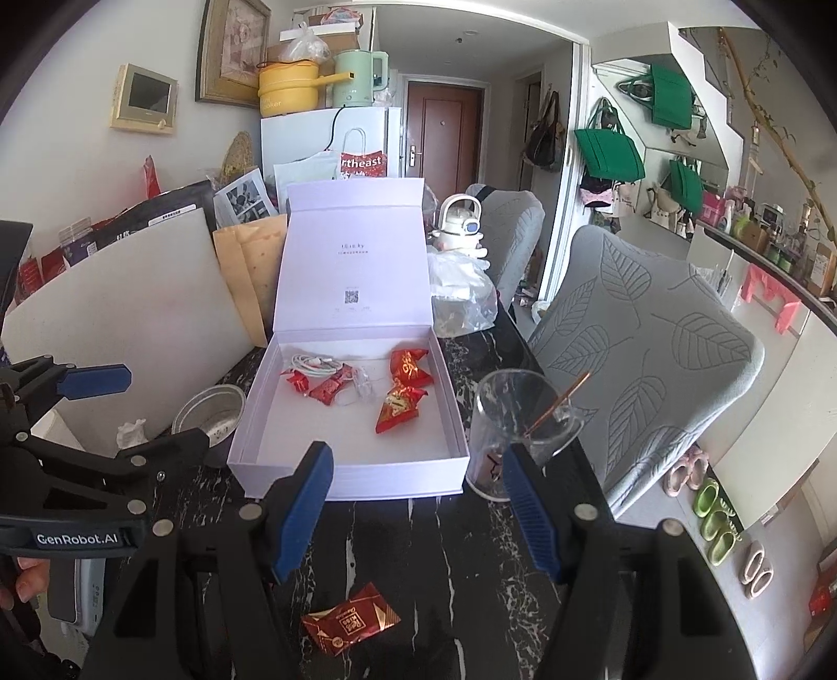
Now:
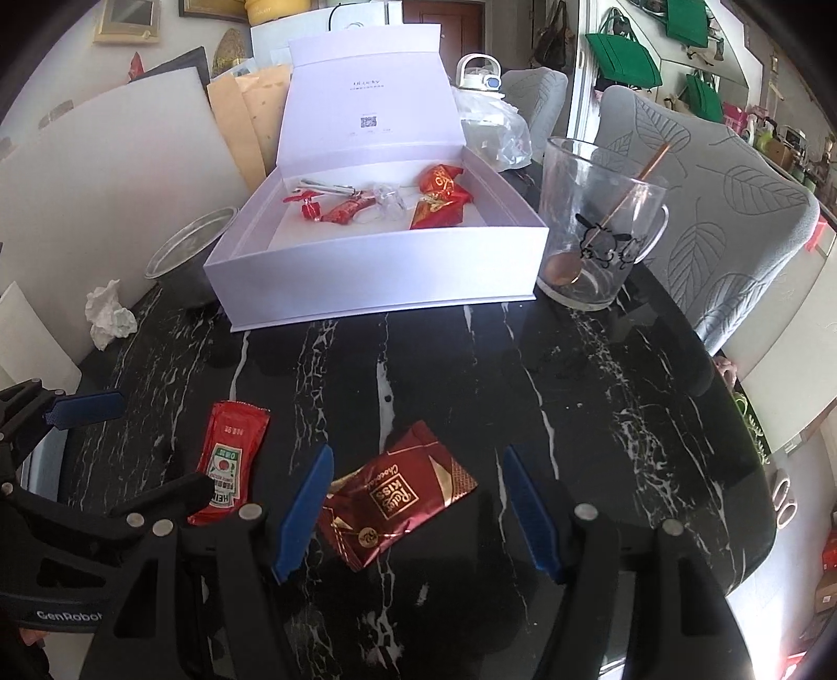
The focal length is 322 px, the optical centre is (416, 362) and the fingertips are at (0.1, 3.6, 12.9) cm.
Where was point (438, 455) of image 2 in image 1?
[379, 603]
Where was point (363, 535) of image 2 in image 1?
[334, 640]
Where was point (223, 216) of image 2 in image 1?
[232, 392]
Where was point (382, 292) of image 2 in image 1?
[351, 491]
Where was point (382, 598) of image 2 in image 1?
[344, 672]
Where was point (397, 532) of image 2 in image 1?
[353, 641]
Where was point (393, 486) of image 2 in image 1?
[352, 618]
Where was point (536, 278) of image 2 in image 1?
[464, 478]
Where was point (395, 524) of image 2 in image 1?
[352, 637]
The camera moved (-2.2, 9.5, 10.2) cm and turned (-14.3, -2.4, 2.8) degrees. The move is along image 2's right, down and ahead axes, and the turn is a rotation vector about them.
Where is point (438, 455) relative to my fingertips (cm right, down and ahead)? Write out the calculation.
In image 1: (379, 603)
Lens distortion: too large to triangulate
Estimated depth ≈ 14.5 cm
Right of the camera ≈ 1.0 cm
Down from the camera ≈ 4.4 cm
From the fingertips = (right, down, depth) - fingertips = (1.0, 4.4, 14.5) - (0.1, 3.6, 12.9) = (0.9, 0.8, 1.6) cm
Between the fingers? maybe
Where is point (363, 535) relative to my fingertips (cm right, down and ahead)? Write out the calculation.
In image 1: (334, 640)
Lens distortion: too large to triangulate
Estimated depth ≈ 12.1 cm
Right of the camera ≈ -2.2 cm
Down from the camera ≈ 7.3 cm
From the fingertips = (right, down, depth) - fingertips = (-2.2, 7.3, 12.1) - (0.1, 3.6, 12.9) = (-2.3, 3.7, -0.8) cm
Between the fingers? no
